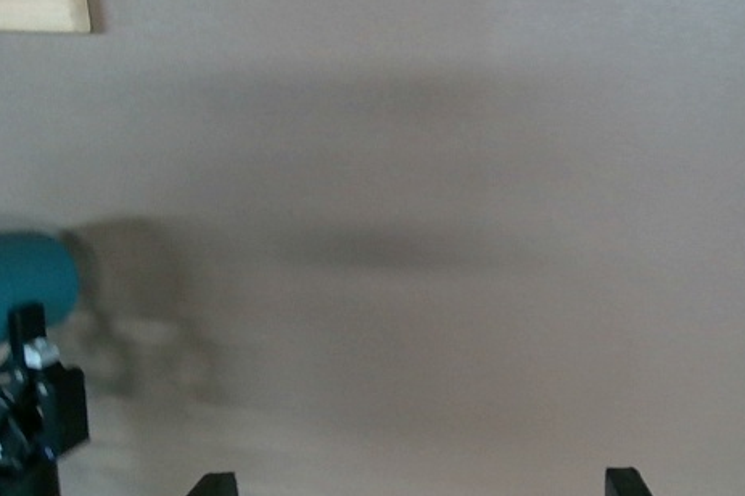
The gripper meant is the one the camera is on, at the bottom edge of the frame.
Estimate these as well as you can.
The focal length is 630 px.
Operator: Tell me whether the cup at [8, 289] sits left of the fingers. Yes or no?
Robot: Yes
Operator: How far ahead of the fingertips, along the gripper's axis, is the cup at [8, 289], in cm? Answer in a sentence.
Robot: The forward distance from the fingertips along the approach axis to the cup at [8, 289] is 25.3cm.
